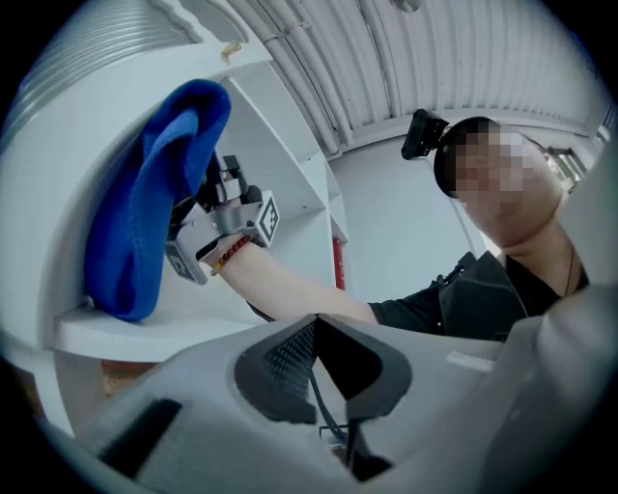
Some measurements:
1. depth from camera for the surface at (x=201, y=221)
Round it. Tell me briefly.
That's 12 cm.
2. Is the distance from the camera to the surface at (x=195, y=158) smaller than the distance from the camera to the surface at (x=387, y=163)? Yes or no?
Yes
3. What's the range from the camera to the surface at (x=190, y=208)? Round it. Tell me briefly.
Estimated at 11 cm.
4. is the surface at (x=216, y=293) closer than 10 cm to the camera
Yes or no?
No
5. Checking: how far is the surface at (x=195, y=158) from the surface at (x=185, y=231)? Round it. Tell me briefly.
Looks like 7 cm.
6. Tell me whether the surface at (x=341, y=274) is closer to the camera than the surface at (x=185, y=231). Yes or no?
No
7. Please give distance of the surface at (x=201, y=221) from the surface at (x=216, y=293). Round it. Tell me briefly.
That's roughly 28 cm.
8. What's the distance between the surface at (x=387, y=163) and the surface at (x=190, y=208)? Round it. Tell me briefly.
147 cm or so.
